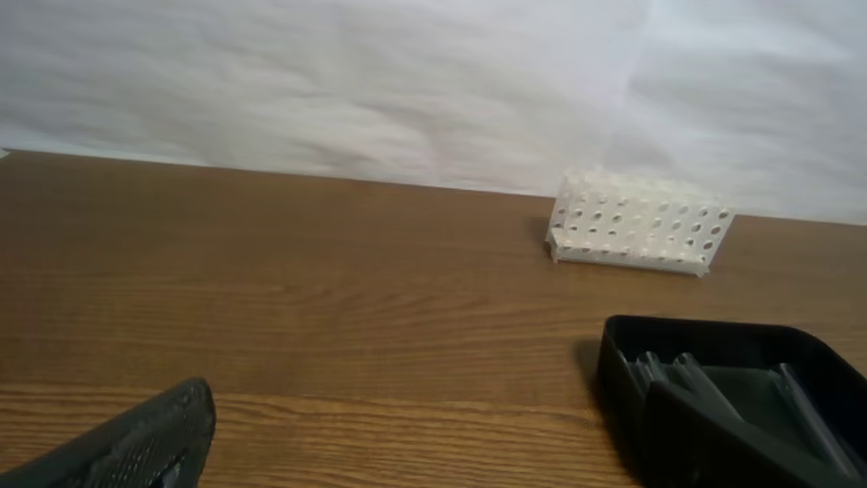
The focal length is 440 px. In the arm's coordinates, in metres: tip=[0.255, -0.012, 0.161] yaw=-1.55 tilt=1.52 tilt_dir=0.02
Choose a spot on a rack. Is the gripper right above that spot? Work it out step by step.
Rack: at (637, 222)
Going straight down, the gripper lands: below the image
Error right in the image ≈ 0.229 m
Error up in the image ≈ 0.358 m
Image right, in the arm's axes = (cos(yaw), sin(yaw)) = (cos(-1.55), sin(-1.55)) = (0.021, -1.000)
Image up, in the arm's axes = (-sin(yaw), cos(yaw)) = (1.000, 0.021)
Move = error right × image right + error up × image up = 0.229 × (0.021, -1.000) + 0.358 × (1.000, 0.021) = (0.363, -0.221) m
Goal = tip + move = (0.255, -0.012) + (0.363, -0.221) = (0.618, -0.233) m
Distance to move = √(0.363² + (-0.221)²) = 0.425 m
Lined up (within 0.02 m)? 0.425 ≥ 0.02, so no
